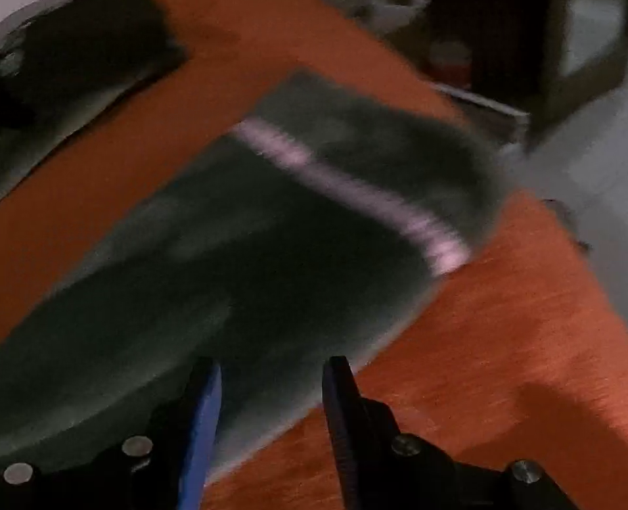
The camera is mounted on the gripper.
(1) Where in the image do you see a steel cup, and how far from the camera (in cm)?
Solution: Can't see any steel cup.
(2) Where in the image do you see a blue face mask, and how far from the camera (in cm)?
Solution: Not in frame.
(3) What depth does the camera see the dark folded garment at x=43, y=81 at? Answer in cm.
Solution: 32.7
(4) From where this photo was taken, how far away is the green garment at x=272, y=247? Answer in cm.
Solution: 21.1
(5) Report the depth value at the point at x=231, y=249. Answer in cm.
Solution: 21.6
